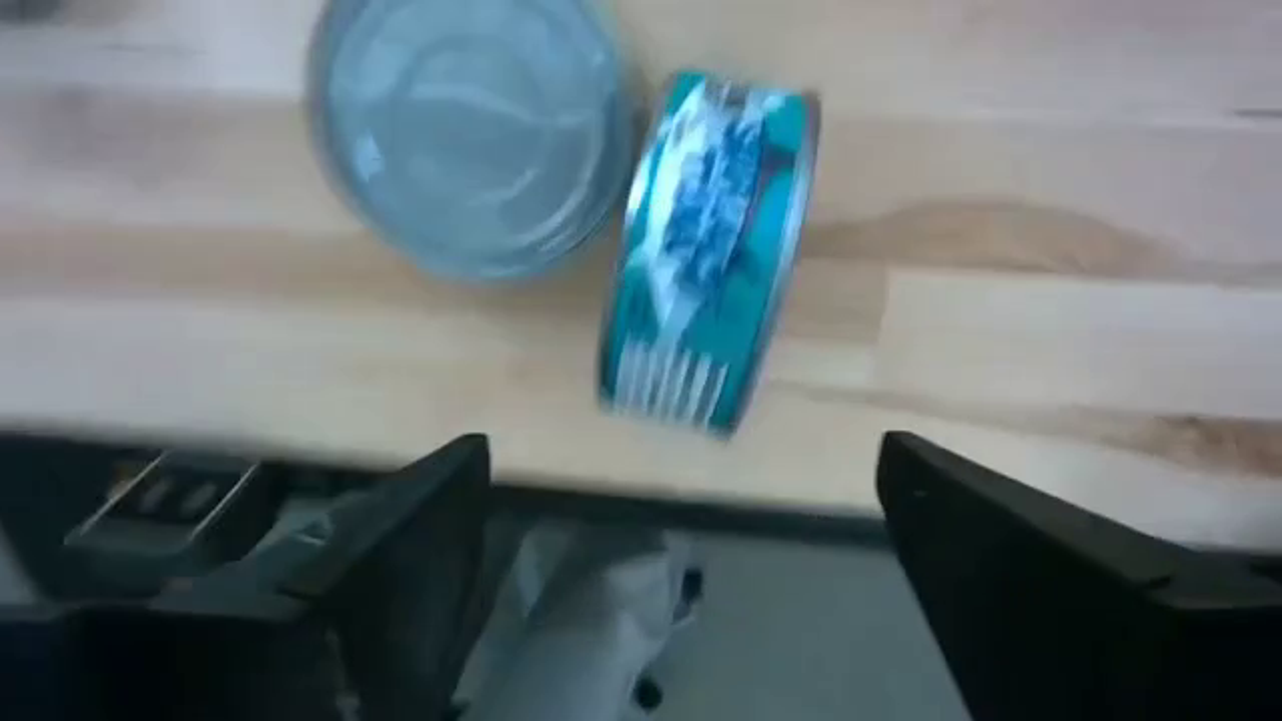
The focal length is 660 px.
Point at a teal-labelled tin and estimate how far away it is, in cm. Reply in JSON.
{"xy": [706, 253], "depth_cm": 12.1}
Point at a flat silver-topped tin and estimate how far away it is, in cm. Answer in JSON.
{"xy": [465, 131], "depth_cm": 16.7}
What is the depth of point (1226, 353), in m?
0.202
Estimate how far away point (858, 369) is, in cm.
22.0
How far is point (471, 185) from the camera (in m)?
0.173
